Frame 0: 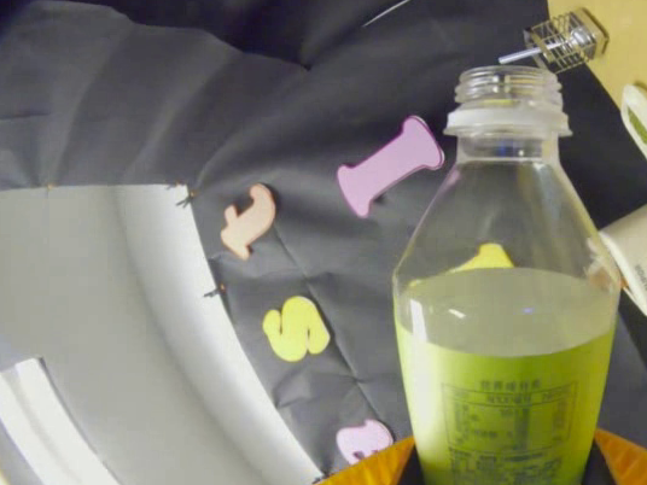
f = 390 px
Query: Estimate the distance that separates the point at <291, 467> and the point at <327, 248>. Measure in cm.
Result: 106.4
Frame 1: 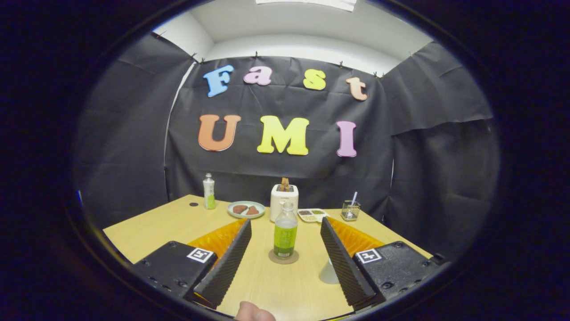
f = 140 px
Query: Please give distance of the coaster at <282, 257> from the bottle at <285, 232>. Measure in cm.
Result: 11.2
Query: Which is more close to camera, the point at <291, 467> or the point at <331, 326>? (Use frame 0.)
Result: point at <331, 326>
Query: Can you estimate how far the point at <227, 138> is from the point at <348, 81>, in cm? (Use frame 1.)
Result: 104.6
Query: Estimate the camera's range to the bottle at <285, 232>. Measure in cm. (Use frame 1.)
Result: 31.4
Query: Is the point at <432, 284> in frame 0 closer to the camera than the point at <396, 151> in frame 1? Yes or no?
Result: Yes.
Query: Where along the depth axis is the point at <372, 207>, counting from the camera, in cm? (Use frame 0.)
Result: 89.9
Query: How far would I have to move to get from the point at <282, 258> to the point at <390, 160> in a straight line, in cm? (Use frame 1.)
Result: 107.5
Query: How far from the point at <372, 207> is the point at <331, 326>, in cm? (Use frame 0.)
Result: 36.1
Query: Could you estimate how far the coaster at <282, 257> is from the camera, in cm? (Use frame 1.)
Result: 31.9
